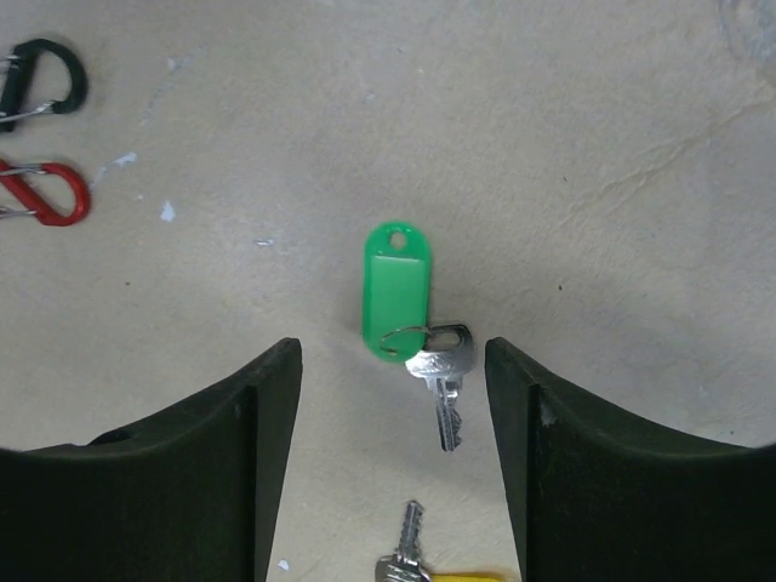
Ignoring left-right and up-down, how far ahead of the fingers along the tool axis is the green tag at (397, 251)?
28 mm
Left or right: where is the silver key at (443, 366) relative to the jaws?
right
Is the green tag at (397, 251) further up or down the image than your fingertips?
up
